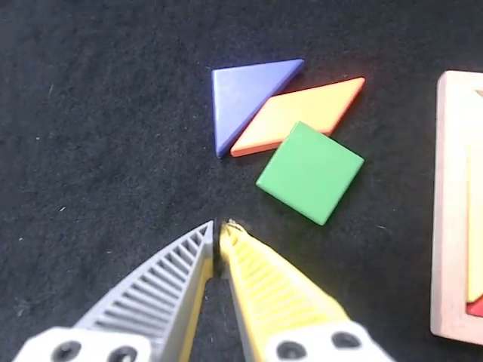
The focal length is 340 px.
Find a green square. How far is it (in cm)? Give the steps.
Pixel: (309, 173)
Edges: (288, 206), (331, 139)
Apparent span = √((331 - 288)² + (206 - 139)²) = 80 px
Real span ≈ 3.5 cm
Distance from the camera = focal length × real span / apparent span = 340 × 3.5 / 80 = 14.9 cm
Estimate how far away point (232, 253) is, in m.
0.119
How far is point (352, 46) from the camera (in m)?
0.181
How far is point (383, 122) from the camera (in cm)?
16.8
